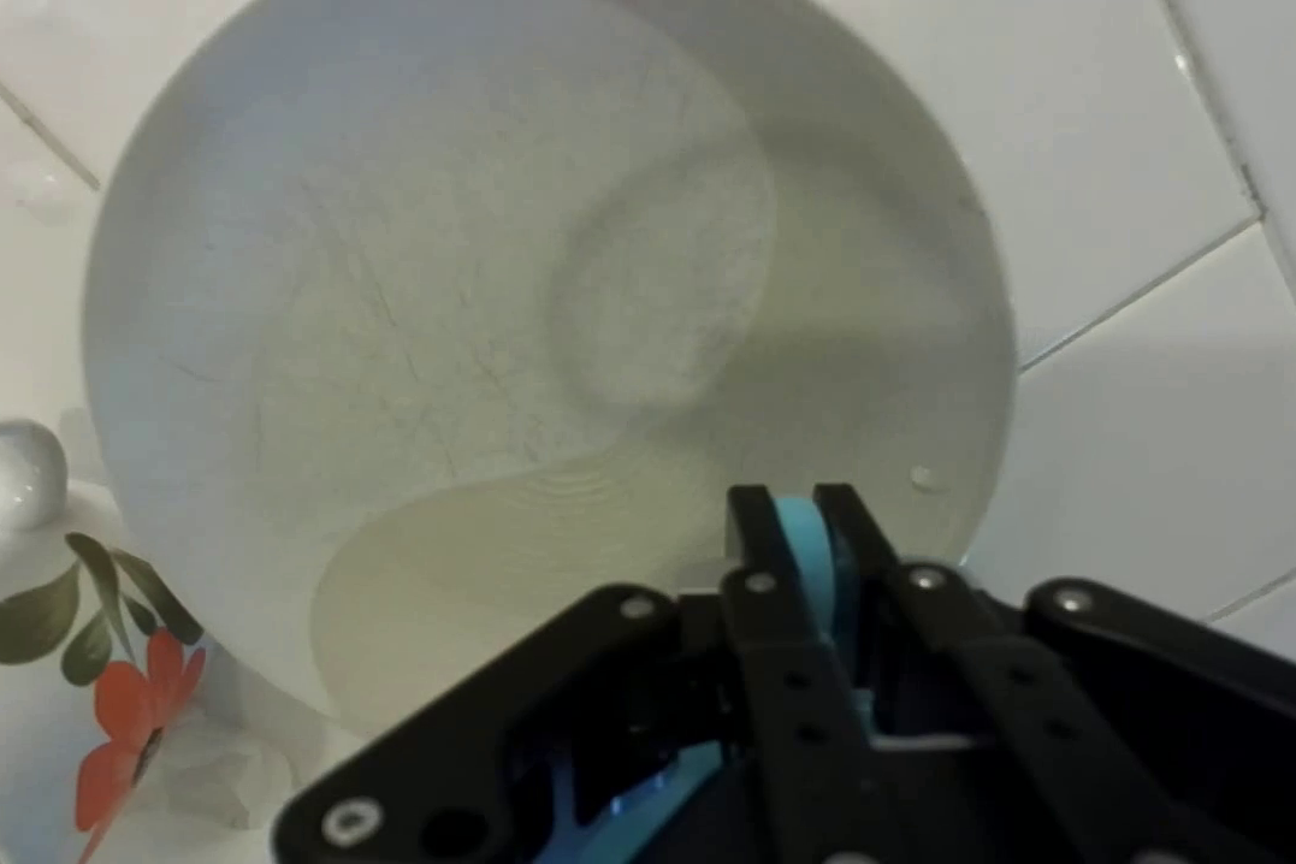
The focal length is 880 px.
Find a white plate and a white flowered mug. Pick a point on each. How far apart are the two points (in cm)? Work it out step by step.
White plate: pixel (546, 254), depth ≈ 21.6 cm
White flowered mug: pixel (33, 643), depth ≈ 19.8 cm
Difference in the image plane ≈ 14.5 cm
Depth difference = 21.6 - 19.8 = 1.8 cm
Straight-line distance = sqrt(difference in the image plane^2 + depth difference^2) = sqrt(14.5^2 + 1.8^2) = 14.6 cm
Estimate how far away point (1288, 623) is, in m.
0.274
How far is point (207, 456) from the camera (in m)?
0.225
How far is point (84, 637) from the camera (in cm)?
20.8
